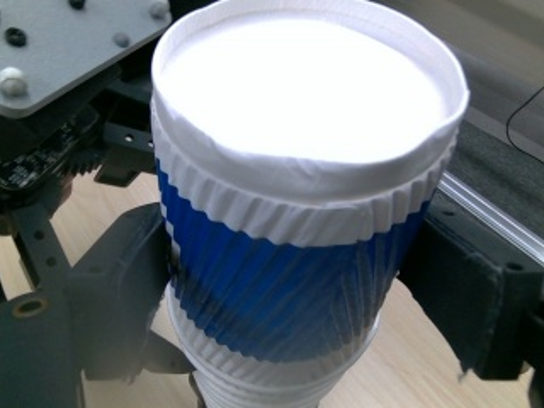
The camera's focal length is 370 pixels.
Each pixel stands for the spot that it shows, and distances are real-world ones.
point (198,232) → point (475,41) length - 168.0 cm
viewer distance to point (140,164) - 16.5 cm
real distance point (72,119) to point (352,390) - 34.7 cm
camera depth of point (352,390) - 36.3 cm
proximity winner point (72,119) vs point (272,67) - point (272,67)
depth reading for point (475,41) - 142.3 cm
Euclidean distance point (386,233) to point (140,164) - 13.1 cm
